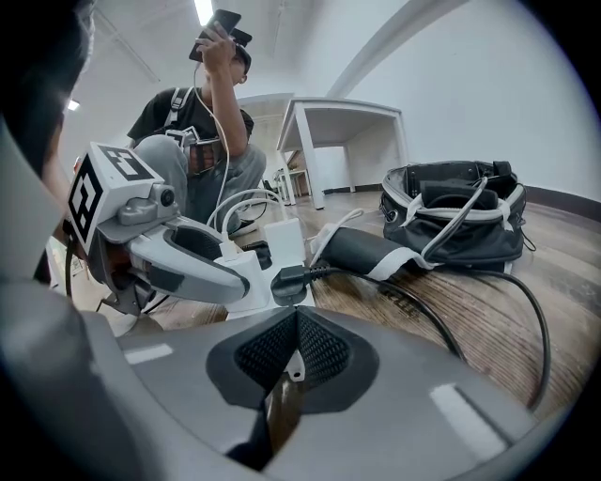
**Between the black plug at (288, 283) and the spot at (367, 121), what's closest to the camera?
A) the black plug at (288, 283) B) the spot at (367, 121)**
A

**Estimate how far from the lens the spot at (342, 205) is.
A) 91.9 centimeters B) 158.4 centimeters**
A

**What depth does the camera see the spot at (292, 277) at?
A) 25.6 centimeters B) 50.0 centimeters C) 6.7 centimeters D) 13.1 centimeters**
D

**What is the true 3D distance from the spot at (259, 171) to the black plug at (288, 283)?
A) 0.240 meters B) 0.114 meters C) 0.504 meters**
C

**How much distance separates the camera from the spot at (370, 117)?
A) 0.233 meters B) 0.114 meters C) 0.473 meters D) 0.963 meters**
D

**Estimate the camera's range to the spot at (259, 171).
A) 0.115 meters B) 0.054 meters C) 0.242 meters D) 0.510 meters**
D

